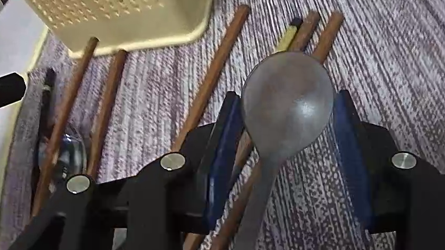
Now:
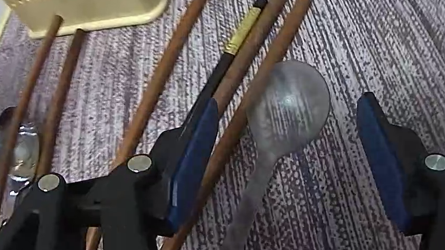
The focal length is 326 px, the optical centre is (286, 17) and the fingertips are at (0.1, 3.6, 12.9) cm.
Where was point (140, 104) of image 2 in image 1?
[187, 117]
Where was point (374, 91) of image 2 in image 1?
[403, 98]
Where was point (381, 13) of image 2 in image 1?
[407, 27]
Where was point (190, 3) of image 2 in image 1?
[229, 24]
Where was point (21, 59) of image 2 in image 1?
[63, 78]
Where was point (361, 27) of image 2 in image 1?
[390, 41]
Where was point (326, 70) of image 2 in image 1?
[359, 81]
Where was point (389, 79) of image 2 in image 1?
[417, 87]
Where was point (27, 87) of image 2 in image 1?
[67, 104]
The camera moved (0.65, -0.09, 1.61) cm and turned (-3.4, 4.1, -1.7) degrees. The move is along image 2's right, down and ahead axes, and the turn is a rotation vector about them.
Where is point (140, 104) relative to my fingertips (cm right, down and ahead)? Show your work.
Match in image 1: (187, 117)
Lens distortion: too large to triangulate
Depth by eye ≈ 14.9 cm
Right of the camera ≈ -7.4 cm
Down from the camera ≈ 4.4 cm
Offset = (right, down, depth) - fingertips = (-7.4, 4.4, 14.9) - (0.1, 3.6, 12.9) = (-7.5, 0.8, 2.0) cm
Would the fingertips close on that exact spot? no
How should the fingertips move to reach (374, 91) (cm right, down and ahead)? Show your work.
Match in image 1: (403, 98)
Lens distortion: too large to triangulate
Depth by eye ≈ 14.4 cm
Right of the camera ≈ 4.1 cm
Down from the camera ≈ 3.4 cm
Offset = (right, down, depth) - fingertips = (4.1, 3.4, 14.4) - (0.1, 3.6, 12.9) = (4.0, -0.2, 1.5) cm
Would the fingertips close on that exact spot? maybe
